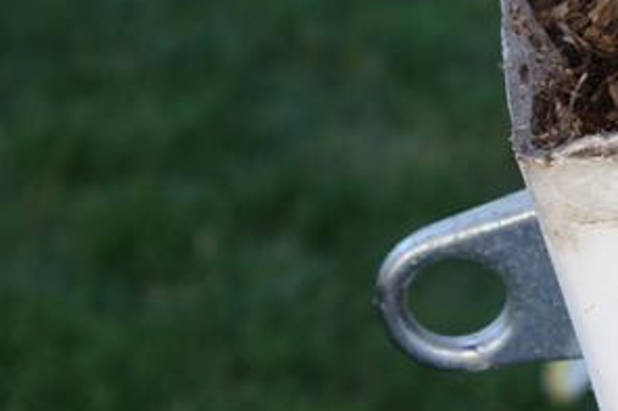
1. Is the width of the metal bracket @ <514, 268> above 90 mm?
no
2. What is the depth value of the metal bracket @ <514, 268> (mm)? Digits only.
799
